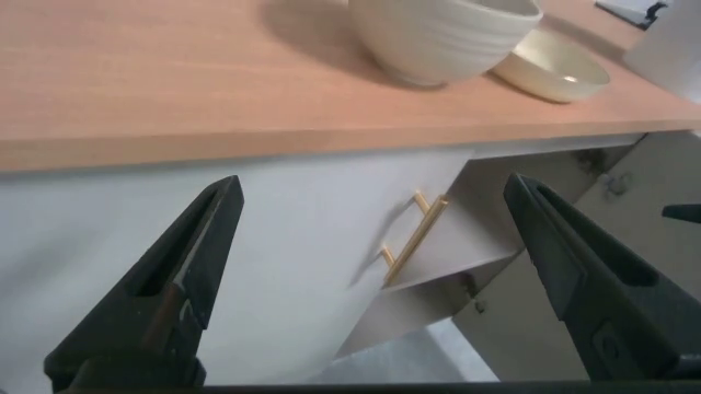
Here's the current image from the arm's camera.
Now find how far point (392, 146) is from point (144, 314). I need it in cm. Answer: 17.9 cm
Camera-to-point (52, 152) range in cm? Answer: Looks like 13.1 cm.
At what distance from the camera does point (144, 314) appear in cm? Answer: Depth: 7.2 cm.
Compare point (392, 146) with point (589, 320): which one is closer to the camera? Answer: Should be point (589, 320).
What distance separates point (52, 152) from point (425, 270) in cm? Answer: They're about 57.2 cm apart.
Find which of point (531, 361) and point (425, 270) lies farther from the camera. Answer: It would be point (531, 361).
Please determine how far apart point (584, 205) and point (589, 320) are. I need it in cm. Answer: 61.3 cm
